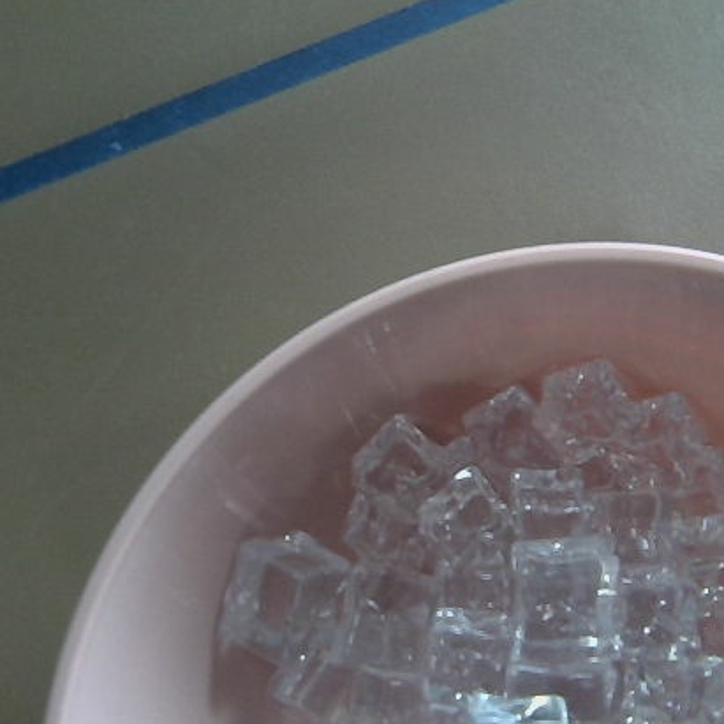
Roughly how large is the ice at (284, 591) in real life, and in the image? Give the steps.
Actual span ~ 3.1 cm
Edges: (267, 657), (301, 533)
Span in the image = sqrt((301 - 267)**2 + (657 - 533)**2) = 129 px
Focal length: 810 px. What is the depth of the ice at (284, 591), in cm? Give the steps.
Depth = focal length * actual span / span in the image = 810 * 3.1 / 129 = 19.5 cm
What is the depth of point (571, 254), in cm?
15.0
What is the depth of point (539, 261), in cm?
15.1
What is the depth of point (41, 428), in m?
0.245
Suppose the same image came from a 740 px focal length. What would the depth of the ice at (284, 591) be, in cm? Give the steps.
Depth = focal length * actual span / span in the image = 740 * 3.1 / 129 = 17.8 cm
